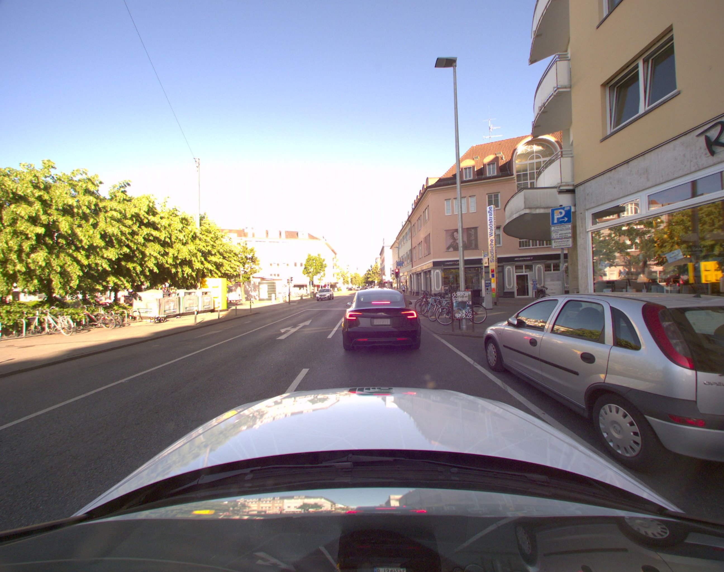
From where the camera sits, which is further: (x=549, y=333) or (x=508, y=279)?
(x=508, y=279)

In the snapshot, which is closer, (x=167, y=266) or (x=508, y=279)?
(x=167, y=266)

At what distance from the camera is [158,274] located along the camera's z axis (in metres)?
16.5

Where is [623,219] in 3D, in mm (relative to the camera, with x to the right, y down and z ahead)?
(6600, -1643, 6964)

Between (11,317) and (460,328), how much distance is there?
1565 cm

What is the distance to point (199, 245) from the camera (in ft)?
59.9

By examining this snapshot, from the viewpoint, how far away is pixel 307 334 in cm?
884

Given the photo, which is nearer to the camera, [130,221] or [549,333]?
[549,333]

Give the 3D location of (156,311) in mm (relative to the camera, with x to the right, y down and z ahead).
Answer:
(-11036, 1403, 14183)

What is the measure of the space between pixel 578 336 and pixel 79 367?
9.34m

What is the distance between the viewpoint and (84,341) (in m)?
9.21

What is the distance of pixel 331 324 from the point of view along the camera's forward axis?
11091mm

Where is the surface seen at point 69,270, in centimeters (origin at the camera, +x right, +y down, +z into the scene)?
(-1185, -54, 1079)

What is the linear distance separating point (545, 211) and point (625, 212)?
7.20 ft

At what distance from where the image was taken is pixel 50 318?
1047 centimetres

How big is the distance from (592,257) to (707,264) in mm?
2642

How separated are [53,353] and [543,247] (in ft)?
97.5

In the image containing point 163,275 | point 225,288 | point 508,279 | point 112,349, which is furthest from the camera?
point 508,279

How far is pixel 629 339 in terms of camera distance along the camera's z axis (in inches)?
91.4

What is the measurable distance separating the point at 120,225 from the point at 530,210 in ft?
56.6

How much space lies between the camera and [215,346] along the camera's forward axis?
293 inches

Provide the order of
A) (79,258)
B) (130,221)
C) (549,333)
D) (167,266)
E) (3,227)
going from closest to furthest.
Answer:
(549,333) < (3,227) < (79,258) < (130,221) < (167,266)

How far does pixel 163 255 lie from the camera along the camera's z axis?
50.6ft
